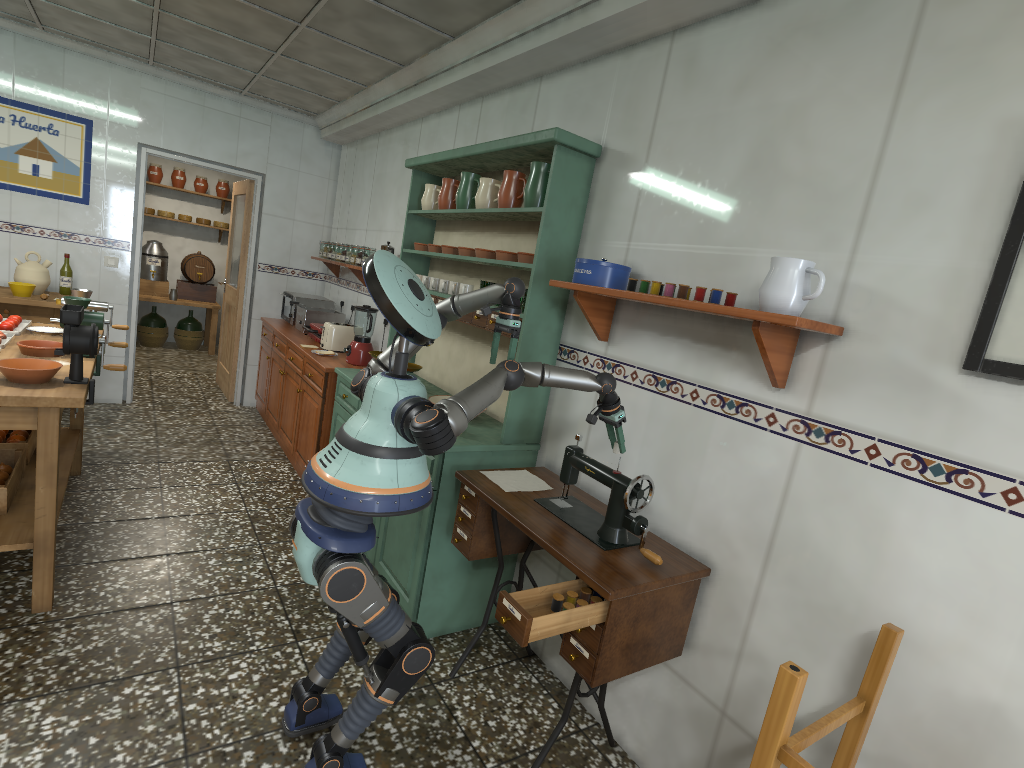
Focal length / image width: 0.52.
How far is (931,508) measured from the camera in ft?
4.033

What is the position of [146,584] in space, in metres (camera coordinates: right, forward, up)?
(-1.547, 2.327, -0.849)

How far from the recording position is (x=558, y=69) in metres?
2.405

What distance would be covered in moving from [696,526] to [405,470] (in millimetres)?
928

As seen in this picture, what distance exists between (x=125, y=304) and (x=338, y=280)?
163.2cm

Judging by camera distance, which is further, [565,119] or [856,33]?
[565,119]

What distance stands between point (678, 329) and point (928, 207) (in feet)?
2.377

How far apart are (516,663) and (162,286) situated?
6523 millimetres

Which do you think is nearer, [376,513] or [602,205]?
[376,513]

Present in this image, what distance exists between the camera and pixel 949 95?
1.240 metres

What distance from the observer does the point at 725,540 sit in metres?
1.641

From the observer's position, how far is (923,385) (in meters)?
1.253

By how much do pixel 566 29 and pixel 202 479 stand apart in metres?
3.157

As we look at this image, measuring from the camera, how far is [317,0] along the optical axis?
8.259 feet

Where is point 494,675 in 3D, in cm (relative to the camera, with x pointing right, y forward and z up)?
(-6.9, 216.9, -115.0)

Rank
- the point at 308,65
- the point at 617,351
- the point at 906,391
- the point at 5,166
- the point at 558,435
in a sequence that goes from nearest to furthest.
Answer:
the point at 906,391 < the point at 617,351 < the point at 558,435 < the point at 308,65 < the point at 5,166

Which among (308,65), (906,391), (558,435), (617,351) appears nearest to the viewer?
(906,391)

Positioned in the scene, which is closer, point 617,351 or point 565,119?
point 617,351

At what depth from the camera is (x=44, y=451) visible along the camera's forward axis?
194.3cm

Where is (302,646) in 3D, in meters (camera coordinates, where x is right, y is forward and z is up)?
(-0.813, 2.134, -1.019)

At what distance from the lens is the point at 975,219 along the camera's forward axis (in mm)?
1191

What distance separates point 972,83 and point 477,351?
2.074 m

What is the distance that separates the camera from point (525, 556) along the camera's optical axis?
2.162m
